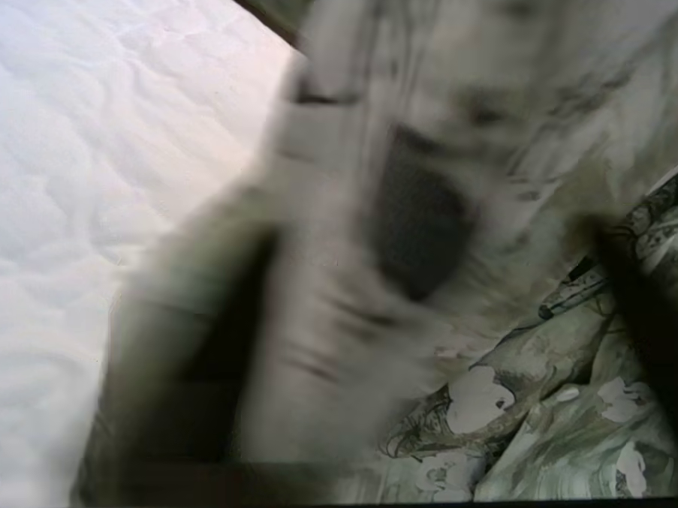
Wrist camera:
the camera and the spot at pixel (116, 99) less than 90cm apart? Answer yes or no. yes
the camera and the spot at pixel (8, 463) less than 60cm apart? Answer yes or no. yes
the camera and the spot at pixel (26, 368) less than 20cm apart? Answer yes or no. no
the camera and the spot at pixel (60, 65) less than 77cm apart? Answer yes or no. yes
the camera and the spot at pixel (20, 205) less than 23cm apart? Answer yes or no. no
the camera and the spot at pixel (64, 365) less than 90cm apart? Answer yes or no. yes
